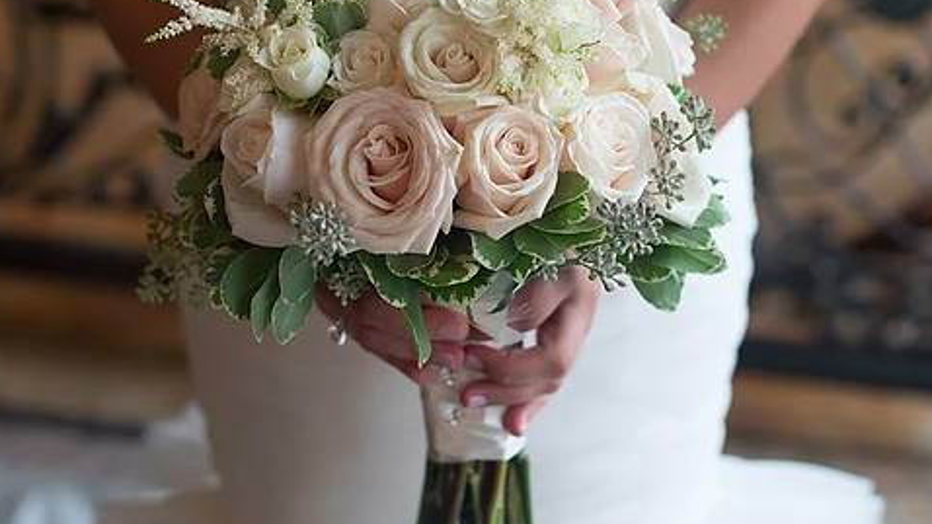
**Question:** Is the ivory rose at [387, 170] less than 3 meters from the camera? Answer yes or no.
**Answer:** Yes

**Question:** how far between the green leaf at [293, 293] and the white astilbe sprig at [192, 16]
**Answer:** 0.17 meters

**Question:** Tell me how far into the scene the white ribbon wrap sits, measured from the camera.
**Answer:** 1.38 meters

